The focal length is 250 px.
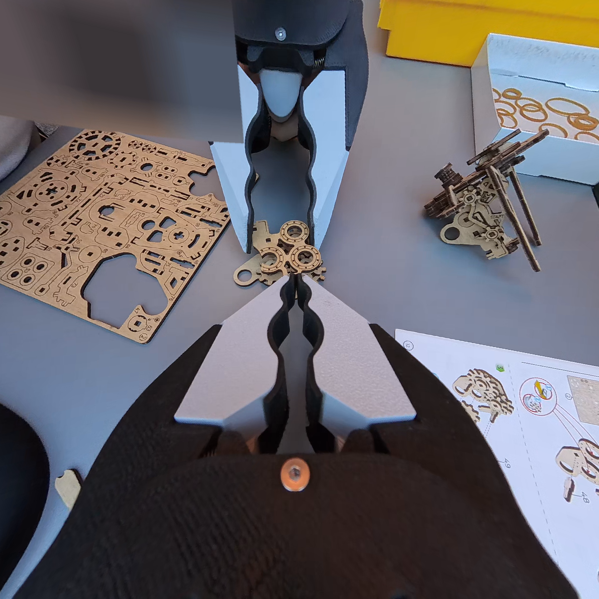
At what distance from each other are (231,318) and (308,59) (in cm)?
15.1

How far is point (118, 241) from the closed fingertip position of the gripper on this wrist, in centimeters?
14.2

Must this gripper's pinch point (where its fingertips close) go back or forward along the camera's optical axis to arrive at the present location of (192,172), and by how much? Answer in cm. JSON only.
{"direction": "forward", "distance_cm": 7.1}

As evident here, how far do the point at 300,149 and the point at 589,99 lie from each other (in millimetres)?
348

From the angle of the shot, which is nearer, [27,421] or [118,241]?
[27,421]

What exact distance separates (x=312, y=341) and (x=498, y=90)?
39.3 centimetres

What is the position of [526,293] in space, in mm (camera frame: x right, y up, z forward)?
(163, 5, 181)

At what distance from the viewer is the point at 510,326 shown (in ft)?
0.555

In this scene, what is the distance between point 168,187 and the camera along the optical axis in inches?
8.39

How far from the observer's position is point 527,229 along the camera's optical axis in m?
0.207

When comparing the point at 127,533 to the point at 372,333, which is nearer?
the point at 127,533

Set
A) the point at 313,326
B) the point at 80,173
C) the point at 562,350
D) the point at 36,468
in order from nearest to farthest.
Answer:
1. the point at 313,326
2. the point at 36,468
3. the point at 562,350
4. the point at 80,173

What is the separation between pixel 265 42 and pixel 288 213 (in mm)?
99

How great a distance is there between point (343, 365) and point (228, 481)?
0.044 meters

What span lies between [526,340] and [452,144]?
0.202 meters

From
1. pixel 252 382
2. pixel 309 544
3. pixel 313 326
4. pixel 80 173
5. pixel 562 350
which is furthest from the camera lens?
pixel 80 173

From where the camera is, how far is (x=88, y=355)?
6.05 inches

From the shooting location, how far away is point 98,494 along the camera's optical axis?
0.166 feet

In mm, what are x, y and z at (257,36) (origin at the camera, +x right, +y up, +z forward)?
(-22, 139, 133)

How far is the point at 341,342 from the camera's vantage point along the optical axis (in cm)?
8.8

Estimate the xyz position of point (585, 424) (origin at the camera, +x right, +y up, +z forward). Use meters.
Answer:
(0.164, -0.071, 0.144)

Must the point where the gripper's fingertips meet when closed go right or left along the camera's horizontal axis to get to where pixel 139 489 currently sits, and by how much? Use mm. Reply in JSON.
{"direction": "left", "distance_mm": 31}

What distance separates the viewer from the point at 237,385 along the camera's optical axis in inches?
2.87

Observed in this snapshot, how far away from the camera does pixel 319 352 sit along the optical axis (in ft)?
0.276

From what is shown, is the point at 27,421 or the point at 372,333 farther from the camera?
the point at 27,421

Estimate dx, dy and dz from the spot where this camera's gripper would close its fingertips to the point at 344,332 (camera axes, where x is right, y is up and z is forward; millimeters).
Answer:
(18, -25, -61)

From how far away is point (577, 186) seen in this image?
9.06 inches
